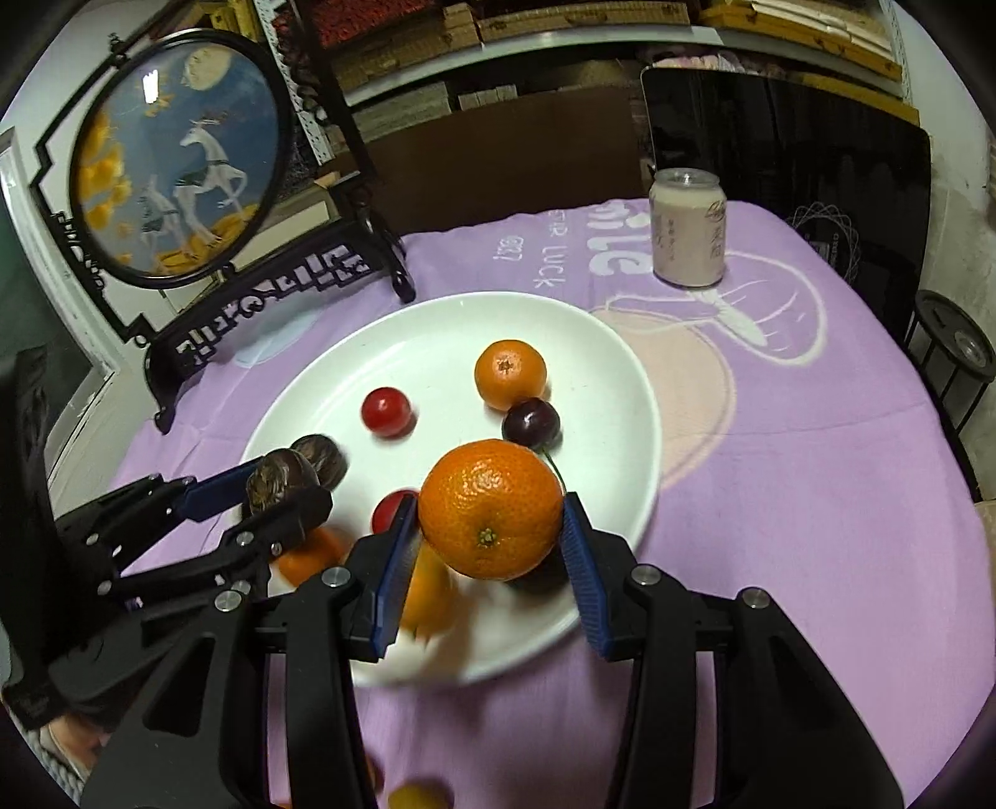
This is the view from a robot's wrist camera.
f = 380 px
The mandarin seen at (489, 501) is the goal; which way does the white oval plate seen at (423, 349) move relative to the camera: farther or closer?
Options: farther | closer
closer

if the fingers only open to 2 cm, is the mandarin narrow enough for them?
Options: No | Yes
No

In the image, should the mandarin move up or down to reach the white oval plate seen at (423, 349)?
Options: down | up
up

